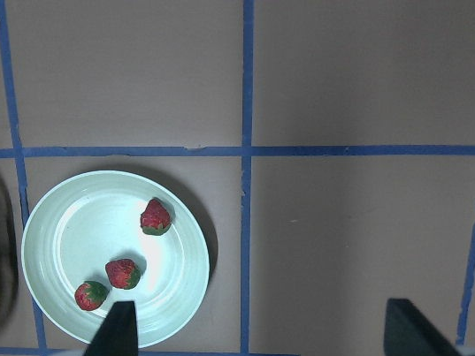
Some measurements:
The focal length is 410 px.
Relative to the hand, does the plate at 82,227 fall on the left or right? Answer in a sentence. With respect to the fingers, the plate at 82,227 is located on the left.
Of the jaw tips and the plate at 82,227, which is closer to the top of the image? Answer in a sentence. The plate at 82,227 is nearer the top of the image than the jaw tips.
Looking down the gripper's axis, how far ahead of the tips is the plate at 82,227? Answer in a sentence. The axial distance from the jaws to the plate at 82,227 is 27.2 centimetres.
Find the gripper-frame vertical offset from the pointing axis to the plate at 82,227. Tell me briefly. Move 3.6 centimetres down.
